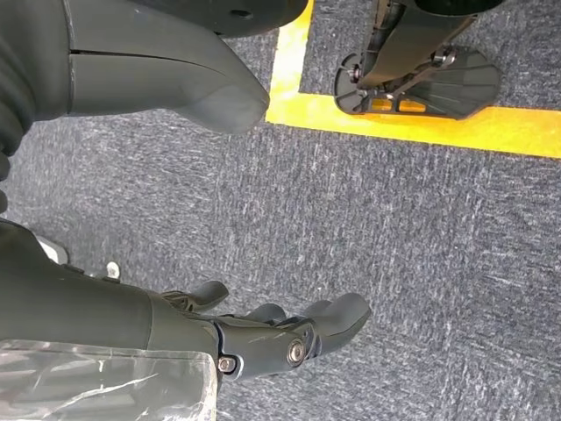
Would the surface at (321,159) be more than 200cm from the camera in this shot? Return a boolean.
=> False
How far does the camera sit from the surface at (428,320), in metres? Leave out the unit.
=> 0.558
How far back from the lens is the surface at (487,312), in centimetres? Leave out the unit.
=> 52.1
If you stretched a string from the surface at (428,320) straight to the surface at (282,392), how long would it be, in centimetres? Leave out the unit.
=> 29.9
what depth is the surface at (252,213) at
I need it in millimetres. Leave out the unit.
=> 697
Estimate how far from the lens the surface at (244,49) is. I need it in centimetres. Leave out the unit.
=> 69.6
